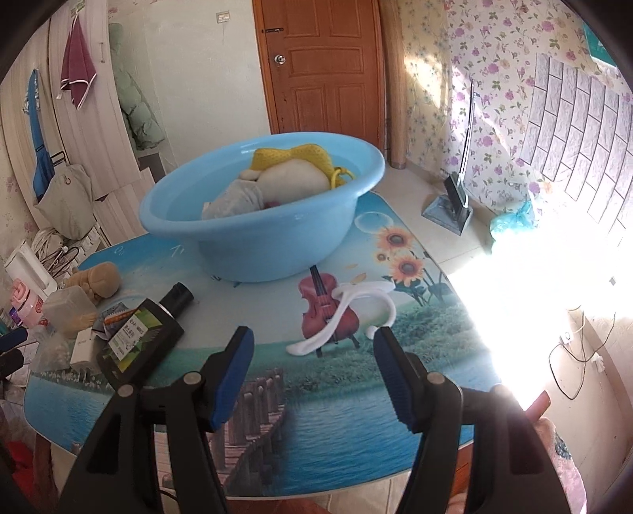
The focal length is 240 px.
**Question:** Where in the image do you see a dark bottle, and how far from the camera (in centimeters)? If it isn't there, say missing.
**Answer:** column 143, row 336, 16.3 cm

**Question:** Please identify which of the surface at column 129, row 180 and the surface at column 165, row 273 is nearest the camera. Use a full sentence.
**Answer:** Of the surface at column 129, row 180 and the surface at column 165, row 273, the one in front from the camera's view is the surface at column 165, row 273.

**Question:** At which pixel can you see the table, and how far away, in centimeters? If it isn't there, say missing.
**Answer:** column 335, row 426, 12.9 cm

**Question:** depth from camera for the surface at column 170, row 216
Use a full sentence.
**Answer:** Along the camera's viewing axis, the surface at column 170, row 216 is 22.3 cm out.

